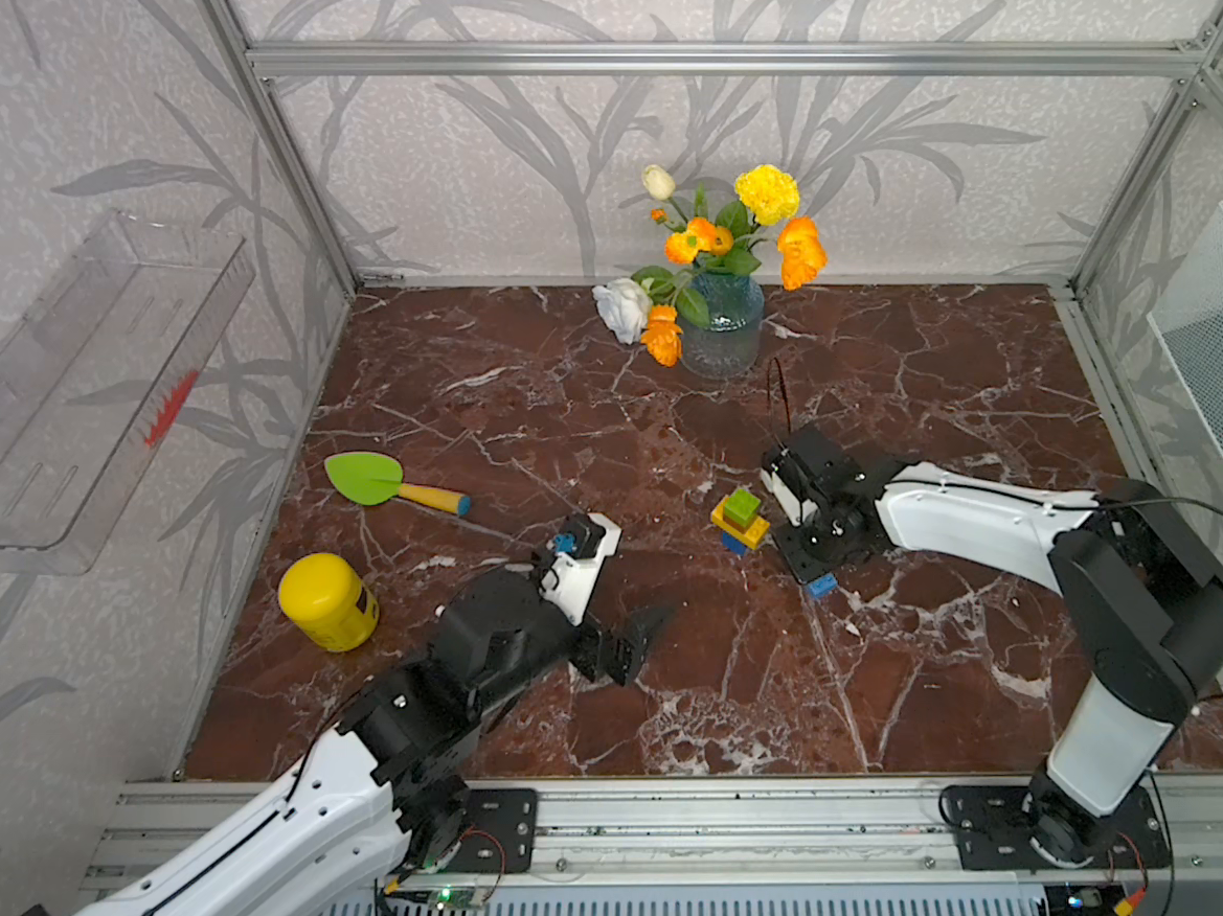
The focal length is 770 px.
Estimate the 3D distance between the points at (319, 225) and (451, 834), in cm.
83.7
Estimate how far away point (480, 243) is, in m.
1.219
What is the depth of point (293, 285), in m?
1.122
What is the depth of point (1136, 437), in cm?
109.9
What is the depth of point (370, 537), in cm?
95.4
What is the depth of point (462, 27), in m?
0.948
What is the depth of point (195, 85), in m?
0.896
